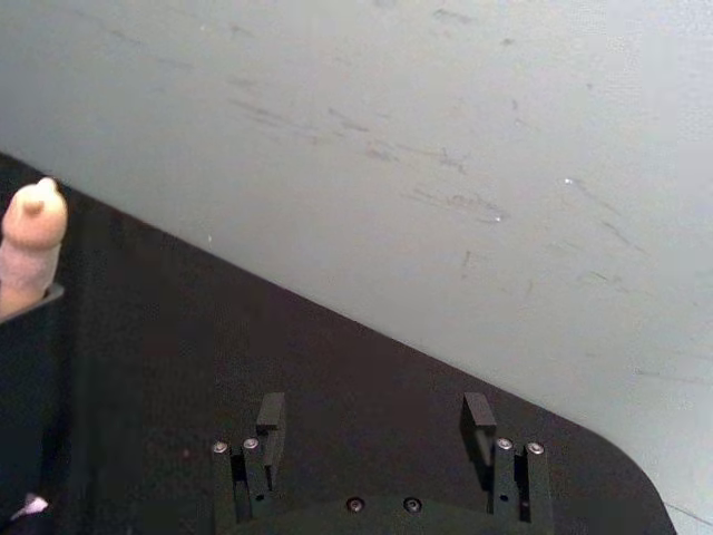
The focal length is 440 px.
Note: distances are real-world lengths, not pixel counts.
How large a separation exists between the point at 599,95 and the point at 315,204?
25.3cm

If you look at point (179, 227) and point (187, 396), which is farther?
point (179, 227)

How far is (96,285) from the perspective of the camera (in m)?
0.360

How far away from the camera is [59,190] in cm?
47.6

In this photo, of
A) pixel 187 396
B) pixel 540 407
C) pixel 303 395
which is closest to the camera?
pixel 187 396

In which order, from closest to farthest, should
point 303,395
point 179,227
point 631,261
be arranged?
point 303,395 < point 631,261 < point 179,227

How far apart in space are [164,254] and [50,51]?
244 millimetres

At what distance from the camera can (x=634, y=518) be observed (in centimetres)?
34.1

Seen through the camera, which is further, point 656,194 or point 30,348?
point 656,194

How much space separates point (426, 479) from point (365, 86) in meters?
0.317

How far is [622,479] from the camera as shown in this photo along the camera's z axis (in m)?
0.372

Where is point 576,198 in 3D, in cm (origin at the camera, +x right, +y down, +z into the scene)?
(18.3, -5.7, 35.8)

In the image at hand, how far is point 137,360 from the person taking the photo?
0.313 metres

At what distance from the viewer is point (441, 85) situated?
0.358m

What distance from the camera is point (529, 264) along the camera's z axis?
1.271ft

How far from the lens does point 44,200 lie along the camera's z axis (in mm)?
137

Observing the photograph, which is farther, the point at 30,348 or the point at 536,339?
the point at 536,339

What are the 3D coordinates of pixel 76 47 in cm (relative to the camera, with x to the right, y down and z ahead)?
(-28.0, -22.2, 43.8)

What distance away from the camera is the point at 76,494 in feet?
0.755

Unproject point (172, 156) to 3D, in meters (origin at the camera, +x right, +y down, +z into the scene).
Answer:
(-0.188, -0.115, 0.452)

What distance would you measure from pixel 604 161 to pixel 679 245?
92 mm

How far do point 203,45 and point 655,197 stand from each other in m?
0.409

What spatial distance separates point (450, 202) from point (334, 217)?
0.363ft
